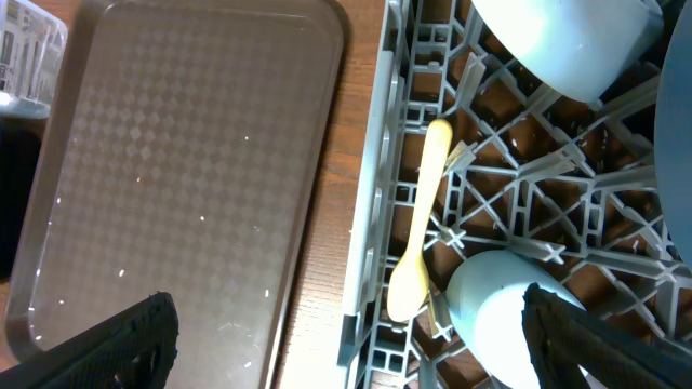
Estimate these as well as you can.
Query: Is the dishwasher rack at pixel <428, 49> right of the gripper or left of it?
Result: right
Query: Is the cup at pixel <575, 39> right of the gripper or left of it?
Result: right
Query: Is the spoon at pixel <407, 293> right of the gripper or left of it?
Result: right
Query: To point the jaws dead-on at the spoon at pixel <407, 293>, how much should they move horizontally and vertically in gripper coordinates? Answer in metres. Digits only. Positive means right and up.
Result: (0.048, -0.109)
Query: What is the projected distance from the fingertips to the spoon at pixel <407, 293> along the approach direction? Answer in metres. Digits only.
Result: 0.139
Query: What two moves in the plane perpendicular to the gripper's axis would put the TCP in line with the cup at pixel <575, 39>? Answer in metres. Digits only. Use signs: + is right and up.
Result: (0.122, 0.069)
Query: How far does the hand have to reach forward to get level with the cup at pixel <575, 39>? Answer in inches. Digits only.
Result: 5.1
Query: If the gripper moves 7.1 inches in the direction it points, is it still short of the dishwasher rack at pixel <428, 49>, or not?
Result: Yes.
